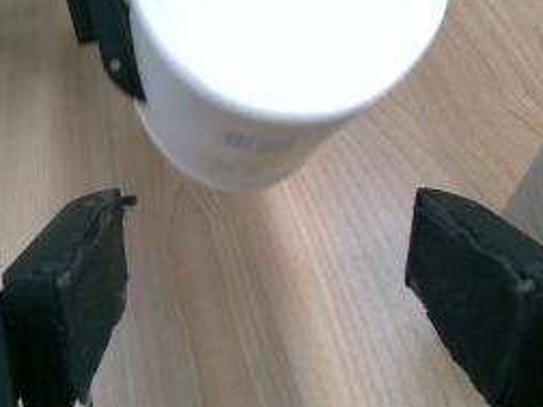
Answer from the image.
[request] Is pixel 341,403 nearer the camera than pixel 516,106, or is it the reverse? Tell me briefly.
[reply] Pixel 341,403, I think.
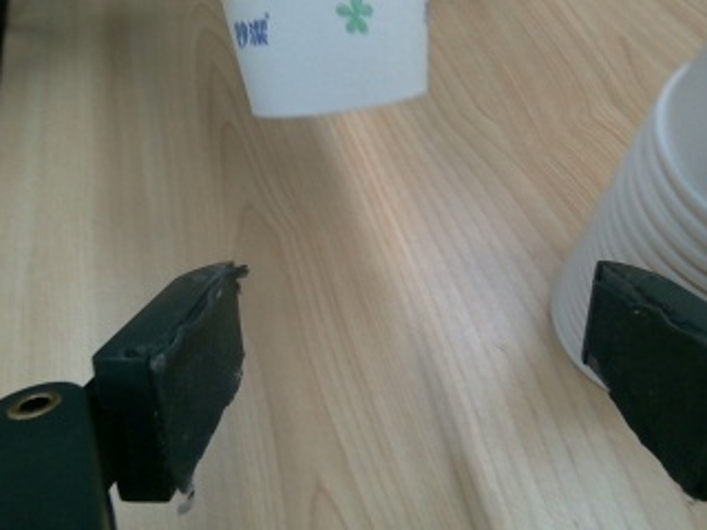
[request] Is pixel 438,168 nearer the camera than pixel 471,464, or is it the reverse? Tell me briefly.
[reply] Pixel 471,464, I think.
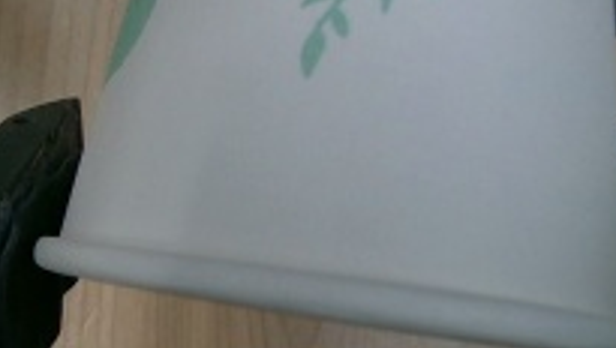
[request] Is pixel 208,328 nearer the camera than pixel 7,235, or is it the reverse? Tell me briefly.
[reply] Pixel 7,235, I think.
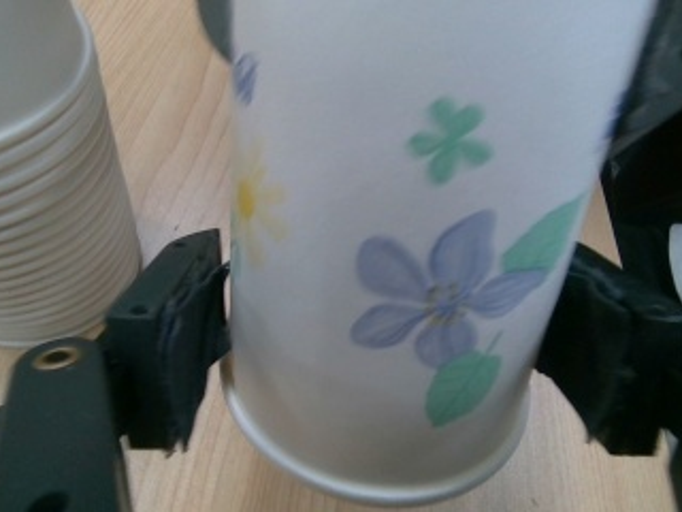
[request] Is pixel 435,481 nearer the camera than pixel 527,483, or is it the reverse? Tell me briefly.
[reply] Pixel 435,481, I think.
